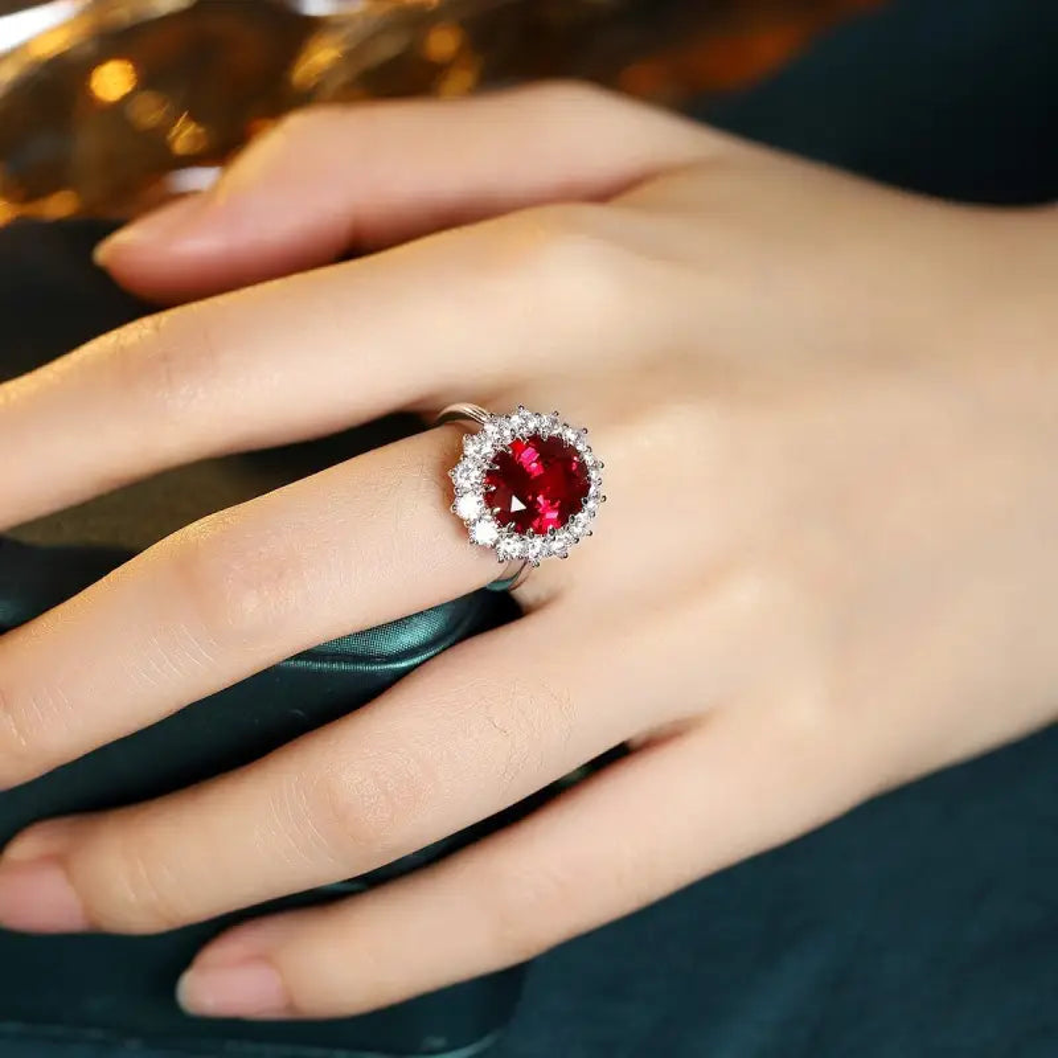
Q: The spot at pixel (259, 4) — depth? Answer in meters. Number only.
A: 0.247
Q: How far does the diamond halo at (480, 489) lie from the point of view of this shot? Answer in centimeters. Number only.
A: 16.8
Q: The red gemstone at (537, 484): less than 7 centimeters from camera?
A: no
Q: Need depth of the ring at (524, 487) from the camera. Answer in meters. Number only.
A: 0.168
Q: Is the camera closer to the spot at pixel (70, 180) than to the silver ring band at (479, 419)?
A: no
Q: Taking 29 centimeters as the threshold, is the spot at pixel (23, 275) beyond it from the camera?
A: no
